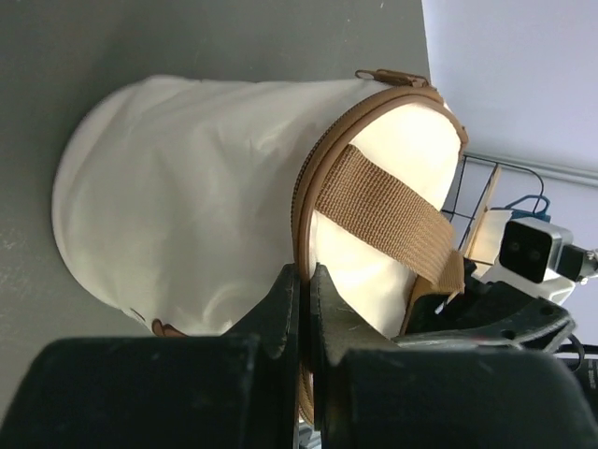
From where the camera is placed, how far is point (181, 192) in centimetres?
15.8

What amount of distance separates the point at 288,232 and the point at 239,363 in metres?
0.10

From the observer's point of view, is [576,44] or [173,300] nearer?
[173,300]

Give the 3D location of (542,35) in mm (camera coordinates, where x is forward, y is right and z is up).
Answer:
(588, 389, 309)

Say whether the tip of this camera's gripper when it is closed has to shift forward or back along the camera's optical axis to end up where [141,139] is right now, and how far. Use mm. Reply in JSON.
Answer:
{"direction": "forward", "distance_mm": 20}

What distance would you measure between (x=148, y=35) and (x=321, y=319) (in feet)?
0.70

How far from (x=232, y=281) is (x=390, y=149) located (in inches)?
3.30

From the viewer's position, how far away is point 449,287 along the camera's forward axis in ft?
0.63

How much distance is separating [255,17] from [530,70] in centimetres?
60.1

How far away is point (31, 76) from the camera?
0.18 metres

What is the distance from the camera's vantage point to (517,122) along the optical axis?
80.6 centimetres

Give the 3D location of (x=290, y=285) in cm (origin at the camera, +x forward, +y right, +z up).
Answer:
(11.4, -0.4, -1.9)

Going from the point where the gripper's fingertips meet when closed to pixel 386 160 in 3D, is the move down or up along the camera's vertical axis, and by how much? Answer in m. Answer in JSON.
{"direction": "up", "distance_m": 0.045}

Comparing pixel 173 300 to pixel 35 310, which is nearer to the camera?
pixel 173 300

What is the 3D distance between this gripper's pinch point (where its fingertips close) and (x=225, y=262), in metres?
0.03

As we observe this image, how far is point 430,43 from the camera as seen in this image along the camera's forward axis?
687mm

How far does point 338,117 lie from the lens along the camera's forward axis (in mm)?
134

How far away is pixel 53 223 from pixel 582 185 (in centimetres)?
104.7

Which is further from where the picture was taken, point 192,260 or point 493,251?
point 493,251

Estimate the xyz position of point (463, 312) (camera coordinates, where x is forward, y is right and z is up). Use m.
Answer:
(0.276, 0.122, -0.067)

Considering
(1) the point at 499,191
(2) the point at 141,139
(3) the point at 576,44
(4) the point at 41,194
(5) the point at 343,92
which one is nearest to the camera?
(5) the point at 343,92

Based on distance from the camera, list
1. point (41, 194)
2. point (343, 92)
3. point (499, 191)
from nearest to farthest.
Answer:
point (343, 92), point (41, 194), point (499, 191)

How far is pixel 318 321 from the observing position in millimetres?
87

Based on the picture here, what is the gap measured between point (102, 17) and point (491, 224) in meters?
0.64

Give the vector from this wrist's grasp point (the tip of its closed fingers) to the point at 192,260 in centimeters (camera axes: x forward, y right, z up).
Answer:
(1.1, -5.0, 0.4)

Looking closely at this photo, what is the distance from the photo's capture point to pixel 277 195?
0.458 ft

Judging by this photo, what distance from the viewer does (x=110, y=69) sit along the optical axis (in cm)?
20.6
